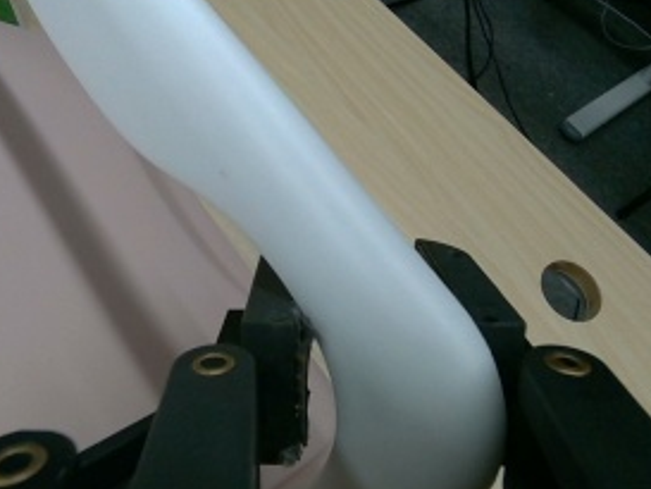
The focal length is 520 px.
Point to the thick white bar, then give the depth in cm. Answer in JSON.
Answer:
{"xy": [349, 311], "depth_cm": 7.9}

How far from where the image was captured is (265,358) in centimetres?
7.9

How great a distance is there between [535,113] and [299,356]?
148.6 centimetres

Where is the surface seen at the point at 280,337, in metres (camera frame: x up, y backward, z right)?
(-0.014, -0.078, -0.007)

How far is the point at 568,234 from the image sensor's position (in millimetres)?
420

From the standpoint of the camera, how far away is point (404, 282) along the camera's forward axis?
0.255 ft

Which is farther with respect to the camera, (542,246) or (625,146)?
(625,146)

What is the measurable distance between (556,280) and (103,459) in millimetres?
403

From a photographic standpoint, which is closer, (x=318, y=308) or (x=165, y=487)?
(x=165, y=487)

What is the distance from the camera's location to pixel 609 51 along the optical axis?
5.183 feet

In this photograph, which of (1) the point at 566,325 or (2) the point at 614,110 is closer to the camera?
(1) the point at 566,325

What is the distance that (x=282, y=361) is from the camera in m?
0.079

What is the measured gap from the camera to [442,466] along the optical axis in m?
0.077

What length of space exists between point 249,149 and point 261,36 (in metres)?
0.410

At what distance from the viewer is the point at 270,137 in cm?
8.2

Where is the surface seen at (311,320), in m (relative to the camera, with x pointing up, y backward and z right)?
(-0.012, -0.083, -0.002)

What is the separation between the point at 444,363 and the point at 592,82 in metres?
1.682

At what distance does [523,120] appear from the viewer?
138.2cm
